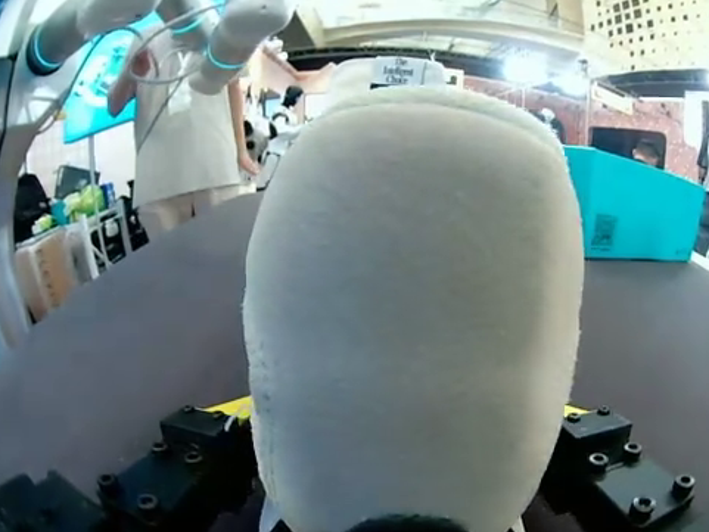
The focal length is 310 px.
Q1. Report the depth value at the spot at pixel (295, 68).
A1. Looks like 611.1 centimetres.

Q2. Report the depth value at the spot at pixel (593, 53).
A2. Looks like 348.4 centimetres.

Q3. Report the depth value at the spot at pixel (605, 236).
A3. Looks like 29.7 centimetres.

Q4. Report the depth value at the spot at pixel (541, 165).
A4. Looks like 4.4 centimetres.

Q5. Report the depth value at the spot at pixel (271, 330).
A5. Looks like 5.1 centimetres.

Q6. Report the depth value at the spot at pixel (295, 65).
A6. Looks like 608.4 centimetres.

